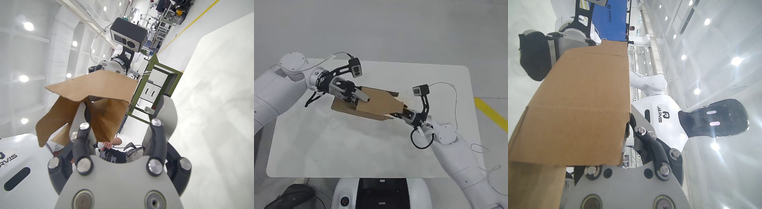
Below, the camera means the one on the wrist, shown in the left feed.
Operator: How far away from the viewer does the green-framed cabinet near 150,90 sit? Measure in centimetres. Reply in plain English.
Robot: The estimated depth of the green-framed cabinet near 150,90 from the camera is 187.1 centimetres.
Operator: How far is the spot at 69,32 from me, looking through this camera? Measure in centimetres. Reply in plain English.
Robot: The camera is separated from the spot at 69,32 by 393.8 centimetres.
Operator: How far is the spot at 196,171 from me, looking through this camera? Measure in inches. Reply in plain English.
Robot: The camera sees the spot at 196,171 at a depth of 9.4 inches.
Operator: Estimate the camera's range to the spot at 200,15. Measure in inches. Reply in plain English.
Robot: Along the camera's viewing axis, the spot at 200,15 is 78.0 inches out.
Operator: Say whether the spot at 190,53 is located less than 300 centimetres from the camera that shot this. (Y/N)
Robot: Y
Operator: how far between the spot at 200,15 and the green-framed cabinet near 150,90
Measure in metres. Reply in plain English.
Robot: Taking depth into account, the spot at 200,15 and the green-framed cabinet near 150,90 are 2.254 metres apart.
